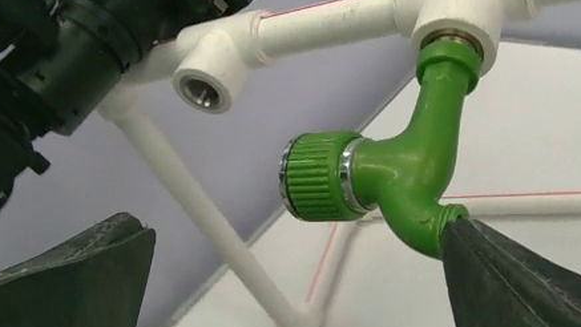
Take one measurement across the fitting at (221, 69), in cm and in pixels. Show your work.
Physical size ≈ 5.5 cm
Edges: (217, 20), (225, 112)
Size in pixels = √((225 - 217)² + (112 - 20)²) = 92 px
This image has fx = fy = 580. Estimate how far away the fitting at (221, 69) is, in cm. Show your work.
Distance from the camera = focal length · physical size / size in pixels = 580 · 5.5 / 92 = 34.7 cm
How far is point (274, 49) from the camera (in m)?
0.33
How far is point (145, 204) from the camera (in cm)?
74.4
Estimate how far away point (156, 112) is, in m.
0.73
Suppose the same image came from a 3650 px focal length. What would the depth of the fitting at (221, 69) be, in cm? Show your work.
Distance from the camera = focal length · physical size / size in pixels = 3650 · 5.5 / 92 = 218.2 cm
